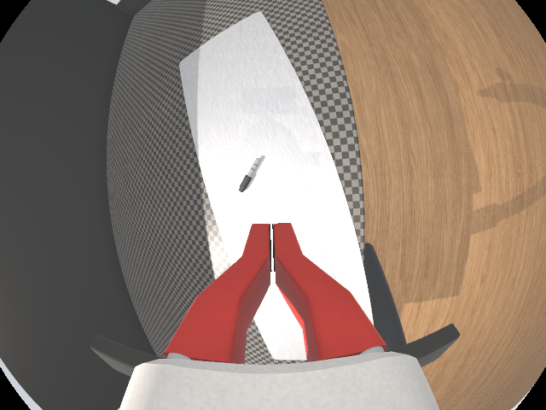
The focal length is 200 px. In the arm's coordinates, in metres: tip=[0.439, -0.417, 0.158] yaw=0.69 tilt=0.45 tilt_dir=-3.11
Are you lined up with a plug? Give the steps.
Plug: pixel (248, 177)
Where the gripper would land: (314, 204)
Offset right in the picture ≈ -0.092 m
Offset up in the picture ≈ 0.038 m
Picture right, in the arm's axes = (cos(yaw), sin(yaw)) = (cos(0.69), sin(0.69)) = (0.771, 0.637)
Picture up, in the arm's axes = (-sin(yaw), cos(yaw)) = (-0.637, 0.771)
Move = offset right · picture right + offset up · picture up = -0.092 · (0.771, 0.637) + 0.038 · (-0.637, 0.771) = (-0.095, -0.029) m
Goal = tip + move = (0.439, -0.417) + (-0.095, -0.029) = (0.344, -0.446) m
Length of the move = √((-0.095)² + (-0.029)²) = 0.099 m
Lined up (within 0.02 m)? 0.099 ≥ 0.02, so no
